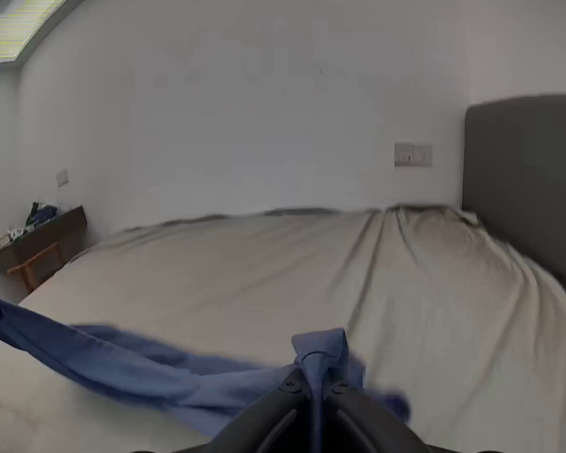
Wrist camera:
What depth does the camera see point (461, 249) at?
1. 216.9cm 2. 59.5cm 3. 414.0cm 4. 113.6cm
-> 2.
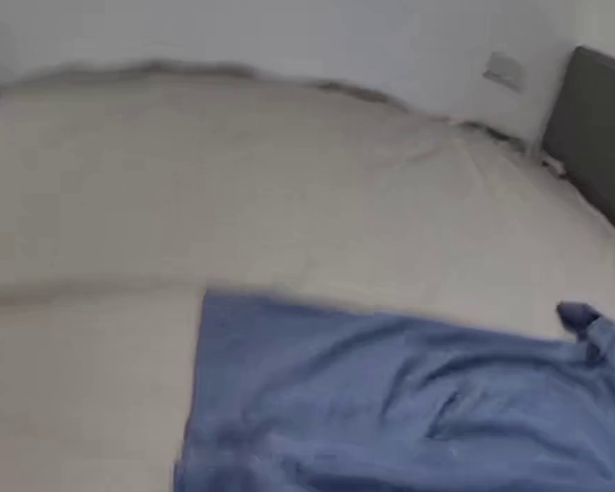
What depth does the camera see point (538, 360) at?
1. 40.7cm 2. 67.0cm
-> 1.
